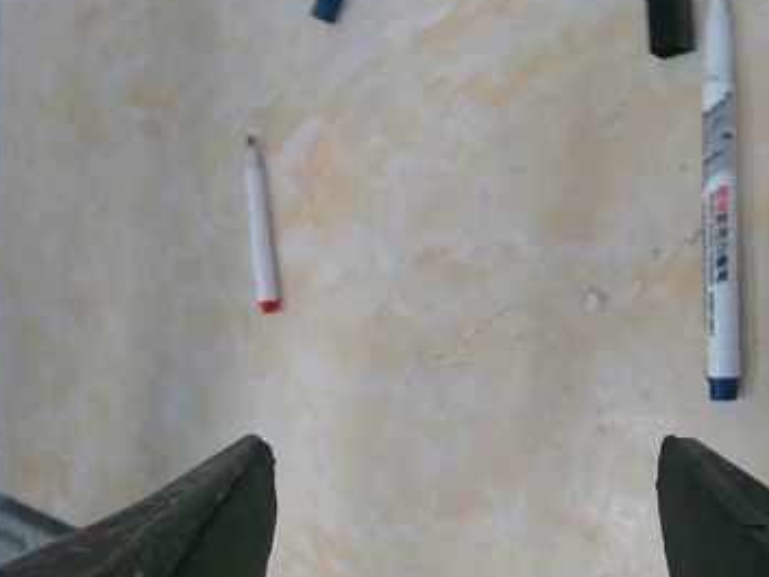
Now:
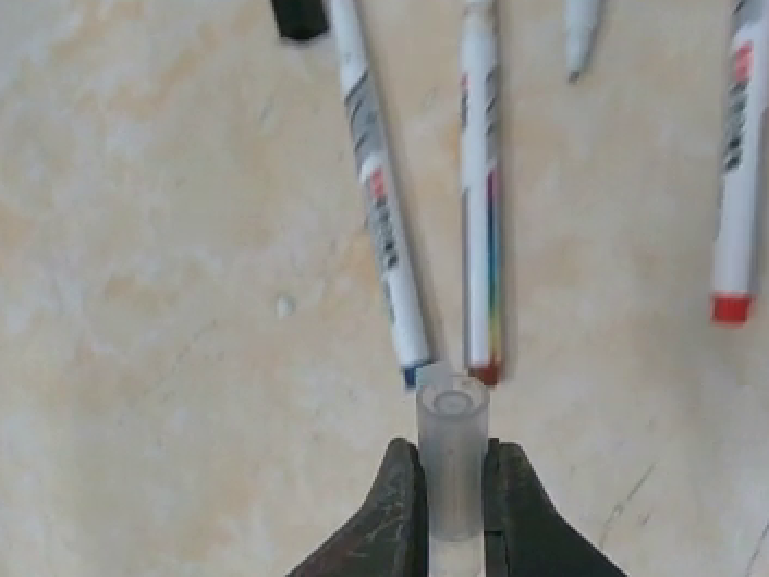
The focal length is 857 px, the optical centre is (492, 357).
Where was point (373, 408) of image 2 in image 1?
[667, 412]
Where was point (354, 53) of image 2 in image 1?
[721, 74]
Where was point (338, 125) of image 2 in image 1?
[689, 139]
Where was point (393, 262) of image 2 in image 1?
[722, 278]
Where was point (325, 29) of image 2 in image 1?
[693, 47]
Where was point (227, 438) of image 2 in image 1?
[510, 414]
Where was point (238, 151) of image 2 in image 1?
[578, 149]
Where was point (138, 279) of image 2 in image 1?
[453, 253]
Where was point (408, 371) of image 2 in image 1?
[714, 383]
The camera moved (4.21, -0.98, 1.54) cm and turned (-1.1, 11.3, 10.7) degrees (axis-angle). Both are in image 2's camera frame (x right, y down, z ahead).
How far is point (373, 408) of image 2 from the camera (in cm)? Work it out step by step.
In image 1: (667, 412)
Lens distortion: small
With the camera's turn undone = (667, 412) rotated by (1.1, -11.3, -10.7) degrees = (502, 377)
Shift in x = 502 - 373 = 129 px
Pixels from centre = 502 - 492 = 10 px
Depth = (focal length × move right - pixels from centre × move ahead) / shift = (857 × 4.21 - 10 × 1.54) / 129 = (3607.97 - 15.4) / 129 = 3592.57 / 129 = 27.8 cm
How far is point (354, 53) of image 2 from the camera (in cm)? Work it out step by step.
In image 1: (721, 74)
Lens distortion: small
With the camera's turn undone = (721, 74) rotated by (1.1, -11.3, -10.7) degrees = (492, 42)
Shift in x = 492 - 354 = 138 px
Pixels from centre = 492 - 492 = 0 px
Depth = (focal length × move right - pixels from centre × move ahead) / shift = (857 × 4.21 - 0 × 1.54) / 138 = (3607.97 - 0) / 138 = 3607.97 / 138 = 26.1 cm
